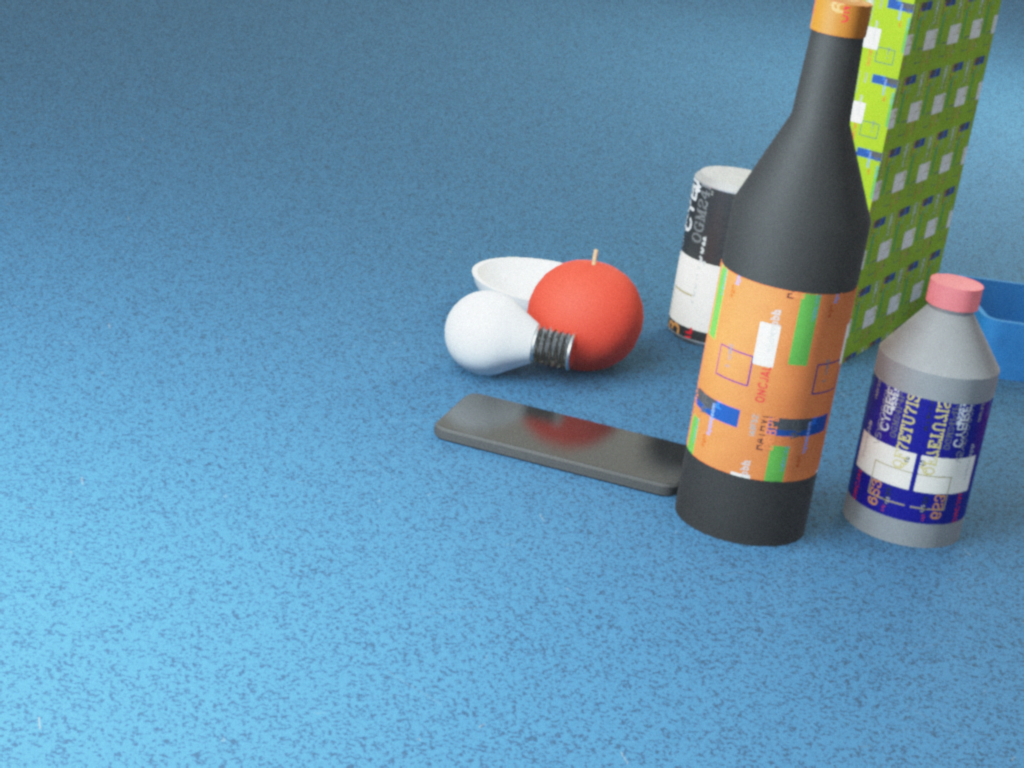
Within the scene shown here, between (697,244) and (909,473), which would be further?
(697,244)

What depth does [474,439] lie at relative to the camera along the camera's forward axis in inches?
46.56

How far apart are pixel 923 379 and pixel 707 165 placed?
35.73 inches

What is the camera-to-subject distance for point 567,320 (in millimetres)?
1307

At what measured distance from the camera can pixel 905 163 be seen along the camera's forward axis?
1.433 m

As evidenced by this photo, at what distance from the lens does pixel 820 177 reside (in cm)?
104.9

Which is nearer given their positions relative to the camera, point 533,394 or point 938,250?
point 533,394

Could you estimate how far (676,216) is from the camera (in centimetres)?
178.0

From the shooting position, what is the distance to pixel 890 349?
1.129 meters

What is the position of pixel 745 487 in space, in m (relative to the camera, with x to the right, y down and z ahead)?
(0.130, 0.057, 1.099)

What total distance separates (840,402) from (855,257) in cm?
31.2

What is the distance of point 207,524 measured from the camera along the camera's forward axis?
1.032 meters

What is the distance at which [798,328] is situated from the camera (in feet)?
3.498

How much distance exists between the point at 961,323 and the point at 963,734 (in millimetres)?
272

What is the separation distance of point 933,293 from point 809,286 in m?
0.101

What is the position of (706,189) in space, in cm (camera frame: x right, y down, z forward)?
(13.8, -13.8, 140.1)

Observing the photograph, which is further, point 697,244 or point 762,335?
point 697,244
